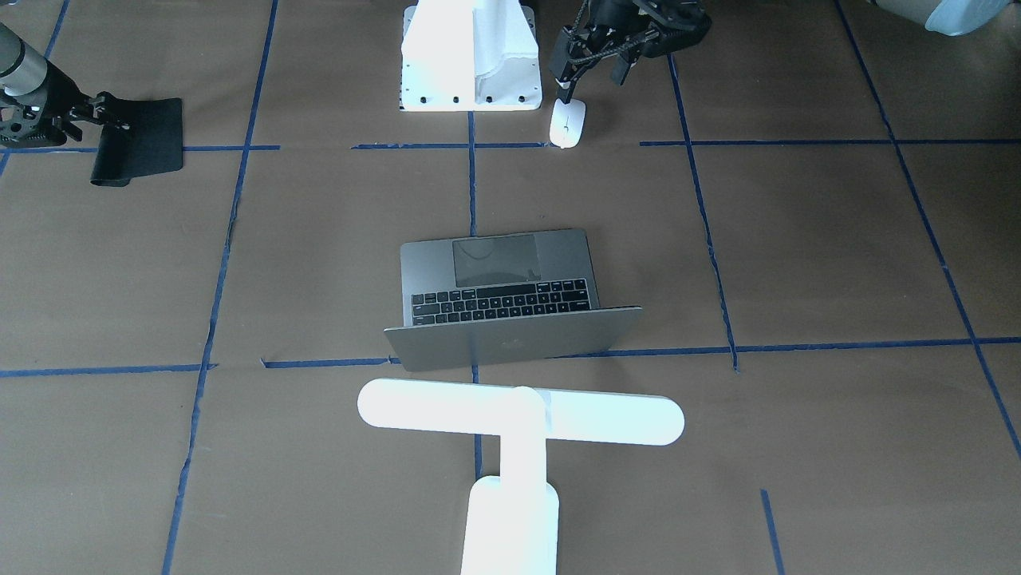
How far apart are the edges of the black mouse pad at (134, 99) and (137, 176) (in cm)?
16.2
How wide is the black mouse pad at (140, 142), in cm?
14.2
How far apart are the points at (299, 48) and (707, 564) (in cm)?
112.6
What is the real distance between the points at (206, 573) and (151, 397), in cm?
25.9
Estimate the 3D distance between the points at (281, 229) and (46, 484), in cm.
46.9
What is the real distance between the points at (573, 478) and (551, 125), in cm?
60.7
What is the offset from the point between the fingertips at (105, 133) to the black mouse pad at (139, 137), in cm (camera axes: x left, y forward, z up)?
-4.5, 2.1, -0.1
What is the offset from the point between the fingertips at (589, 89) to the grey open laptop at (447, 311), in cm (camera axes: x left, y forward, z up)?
20.4, 12.2, -29.8
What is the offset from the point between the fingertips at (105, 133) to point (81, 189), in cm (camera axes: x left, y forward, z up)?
2.3, -2.4, -10.1
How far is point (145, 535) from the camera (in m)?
0.72
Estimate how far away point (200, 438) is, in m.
0.77
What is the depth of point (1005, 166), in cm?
103.2
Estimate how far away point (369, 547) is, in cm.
72.6
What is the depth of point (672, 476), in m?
0.78
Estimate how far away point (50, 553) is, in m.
0.70
